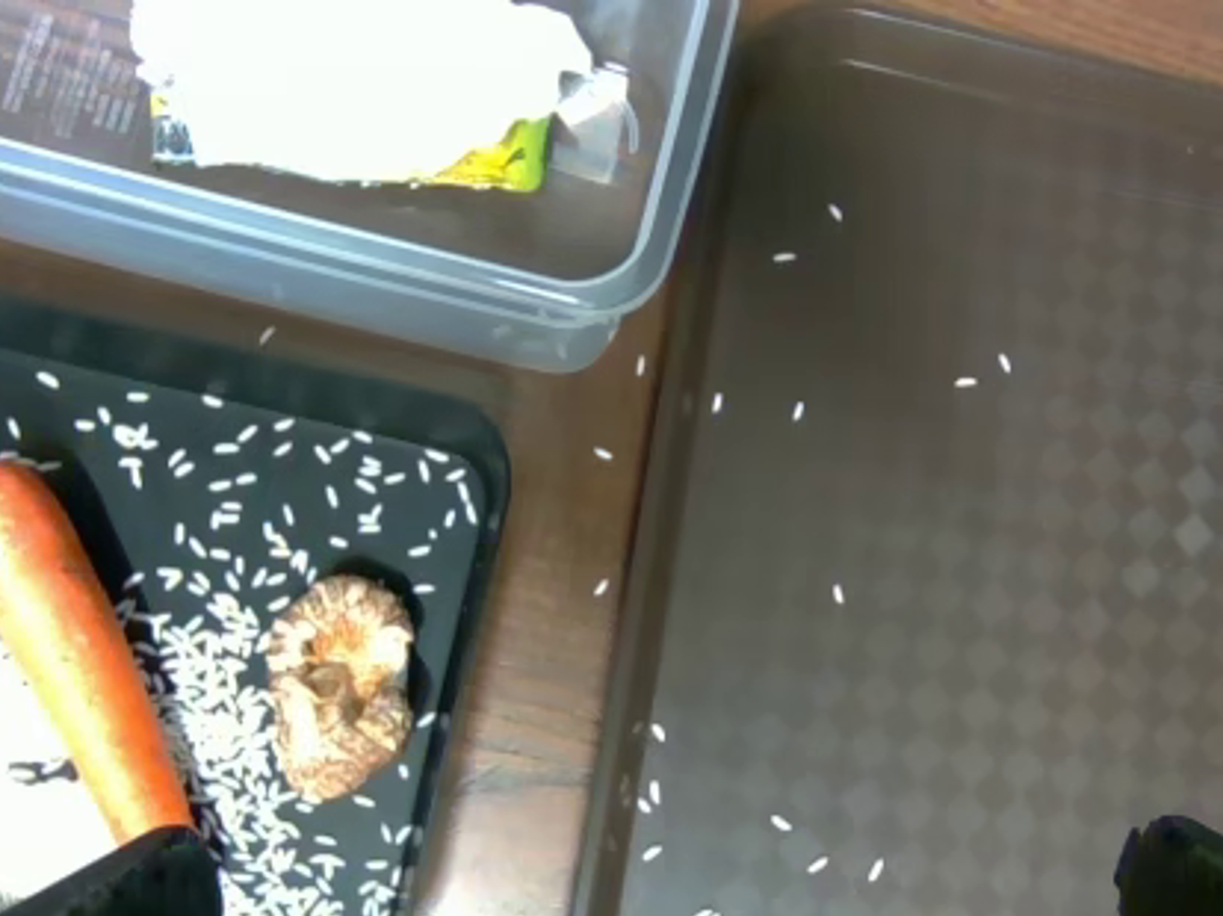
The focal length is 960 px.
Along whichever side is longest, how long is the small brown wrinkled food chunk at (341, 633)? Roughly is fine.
0.06 m
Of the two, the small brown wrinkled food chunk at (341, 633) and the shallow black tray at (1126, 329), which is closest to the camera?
the small brown wrinkled food chunk
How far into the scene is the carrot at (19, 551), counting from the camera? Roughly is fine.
0.27 m
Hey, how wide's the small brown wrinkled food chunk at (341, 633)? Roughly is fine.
0.04 m
